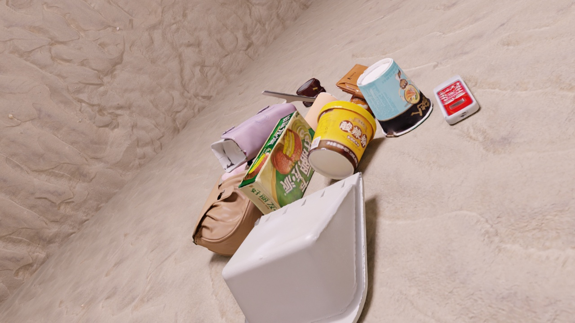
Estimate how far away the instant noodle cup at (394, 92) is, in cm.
78.4
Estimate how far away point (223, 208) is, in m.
0.860
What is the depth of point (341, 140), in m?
0.741
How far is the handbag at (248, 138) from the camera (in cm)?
101.7
